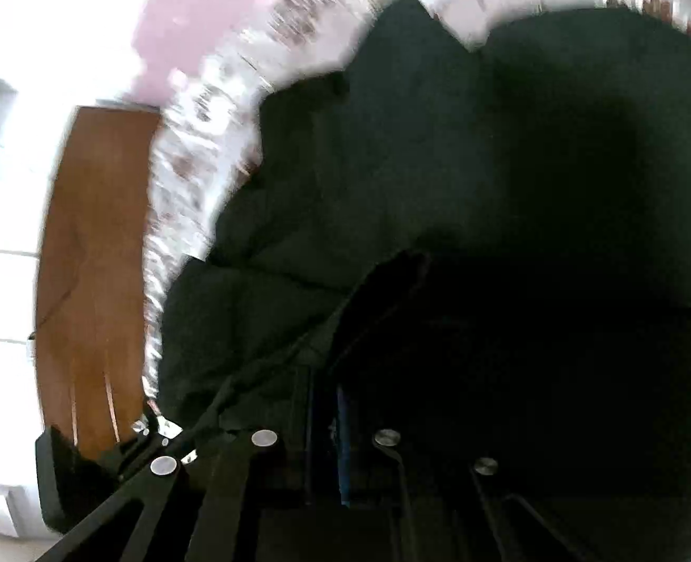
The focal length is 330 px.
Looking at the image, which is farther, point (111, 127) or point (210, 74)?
point (111, 127)

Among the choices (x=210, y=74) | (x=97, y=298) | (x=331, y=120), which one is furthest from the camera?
(x=97, y=298)

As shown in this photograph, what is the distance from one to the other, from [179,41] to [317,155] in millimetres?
1021

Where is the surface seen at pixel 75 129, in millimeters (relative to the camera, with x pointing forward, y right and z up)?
(855, -1068, 631)

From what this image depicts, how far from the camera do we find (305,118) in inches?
11.07

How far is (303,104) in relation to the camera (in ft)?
0.948

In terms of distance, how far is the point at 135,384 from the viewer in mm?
965

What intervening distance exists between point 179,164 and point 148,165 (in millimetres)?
245

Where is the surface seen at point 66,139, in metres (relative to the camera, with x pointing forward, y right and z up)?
(0.835, -1.092, 0.587)

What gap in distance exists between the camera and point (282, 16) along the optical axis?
45.8 centimetres

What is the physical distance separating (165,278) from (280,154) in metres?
0.815

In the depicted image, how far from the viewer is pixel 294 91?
301 mm

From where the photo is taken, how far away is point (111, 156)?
0.959 m

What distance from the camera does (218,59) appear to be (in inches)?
25.37

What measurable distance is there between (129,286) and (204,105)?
0.698 metres

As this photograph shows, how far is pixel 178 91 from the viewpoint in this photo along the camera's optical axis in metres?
1.045

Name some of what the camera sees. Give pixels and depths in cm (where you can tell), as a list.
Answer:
- garment (474, 173)
- brown wooden headboard (95, 273): 91.5 cm

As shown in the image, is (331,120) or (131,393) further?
(131,393)
